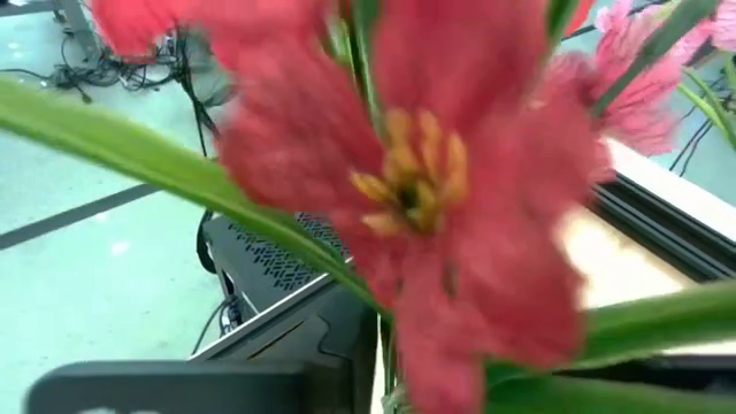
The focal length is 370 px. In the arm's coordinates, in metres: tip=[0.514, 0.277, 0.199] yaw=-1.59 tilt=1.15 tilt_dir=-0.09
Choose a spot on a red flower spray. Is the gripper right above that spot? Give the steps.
Red flower spray: at (401, 197)
Going straight down, the gripper lands at: (405, 275)
Error right in the picture ≈ -0.011 m
Error up in the picture ≈ -0.013 m (as if seen from straight overhead; perspective puts the point's pixel above the landing spot)
Picture right, in the arm's axes = (cos(yaw), sin(yaw)) = (cos(-1.59), sin(-1.59)) = (-0.019, -1.000)
Picture up, in the arm's axes = (-sin(yaw), cos(yaw)) = (1.000, -0.019)
Move = error right * picture right + error up * picture up = -0.011 * (-0.019, -1.000) + (-0.013) * (1.000, -0.019) = (-0.013, 0.011) m
Target = tip + move = (0.514, 0.277) + (-0.013, 0.011) = (0.501, 0.288) m
Distance to move = sqrt((-0.013)^2 + 0.011^2) = 0.017 m
Lined up (within 0.02 m)? 0.017 < 0.02, so yes
